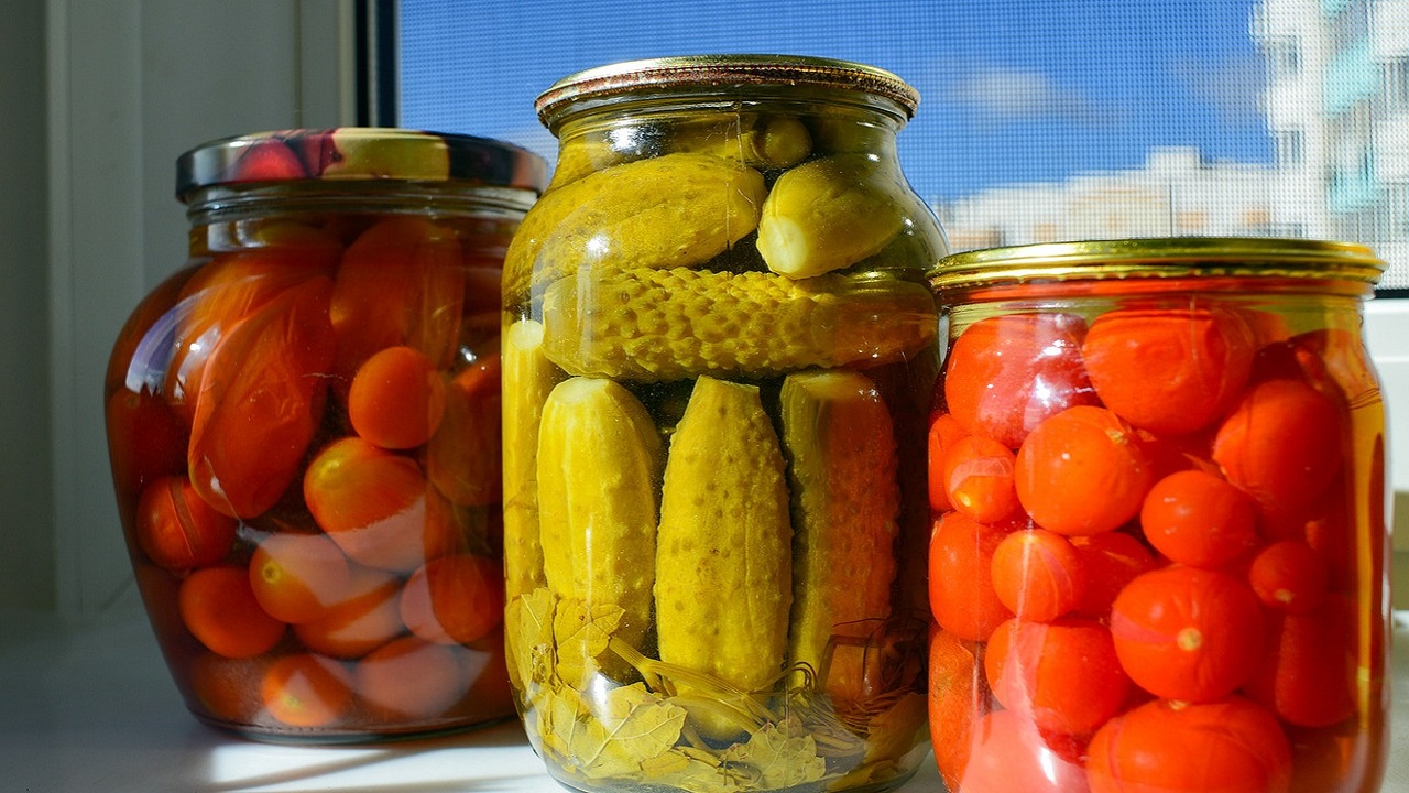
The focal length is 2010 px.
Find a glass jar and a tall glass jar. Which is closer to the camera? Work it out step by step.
Glass jar: pixel (723, 430), depth: about 42.9 cm
Tall glass jar: pixel (325, 433), depth: about 48.4 cm
Depths: 42.9 < 48.4
Answer: glass jar
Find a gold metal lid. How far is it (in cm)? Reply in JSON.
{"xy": [1160, 262], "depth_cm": 38.4}
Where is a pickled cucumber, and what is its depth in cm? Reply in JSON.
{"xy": [729, 322], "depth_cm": 43.0}
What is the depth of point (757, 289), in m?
0.432
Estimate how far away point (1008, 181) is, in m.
0.638
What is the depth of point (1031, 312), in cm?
40.5
